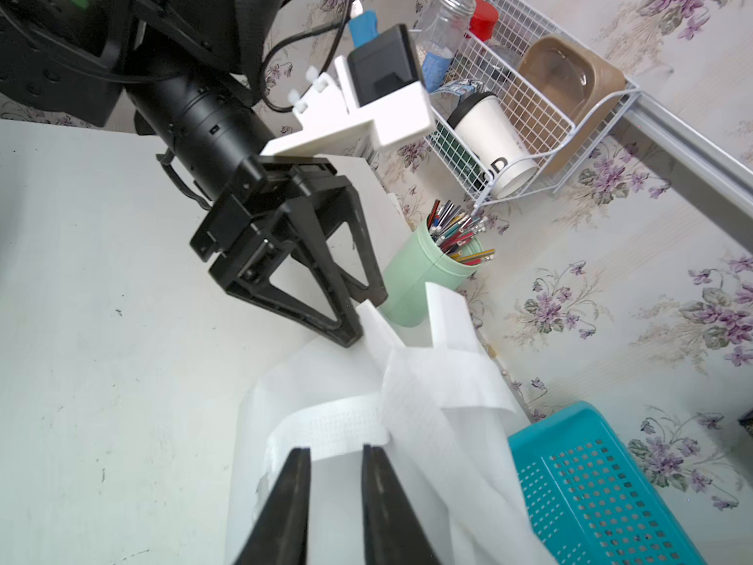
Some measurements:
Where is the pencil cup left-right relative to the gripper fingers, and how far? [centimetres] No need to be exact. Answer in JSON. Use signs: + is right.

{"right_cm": 12}

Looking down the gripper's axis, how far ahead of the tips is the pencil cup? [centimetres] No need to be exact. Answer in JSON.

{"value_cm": 38}

